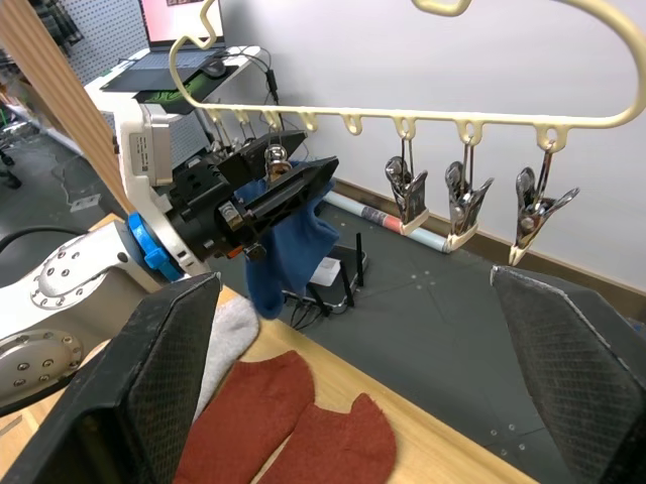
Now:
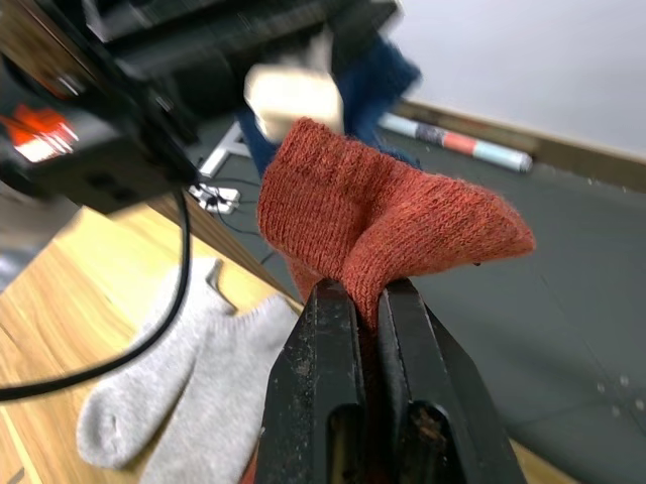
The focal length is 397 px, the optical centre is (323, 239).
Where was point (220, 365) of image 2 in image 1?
hidden
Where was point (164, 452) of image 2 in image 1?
hidden
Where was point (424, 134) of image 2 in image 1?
[368, 214]
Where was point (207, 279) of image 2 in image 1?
hidden
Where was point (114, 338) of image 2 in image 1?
hidden
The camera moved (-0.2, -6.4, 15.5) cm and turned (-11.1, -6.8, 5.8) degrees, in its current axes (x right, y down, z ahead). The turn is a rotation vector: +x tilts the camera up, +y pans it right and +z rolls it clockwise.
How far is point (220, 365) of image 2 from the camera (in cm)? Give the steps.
In image 1: hidden, so can't triangulate
Depth ≈ 32.7 cm
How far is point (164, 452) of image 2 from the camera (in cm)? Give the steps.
In image 1: hidden, so can't triangulate
Depth ≈ 30.1 cm
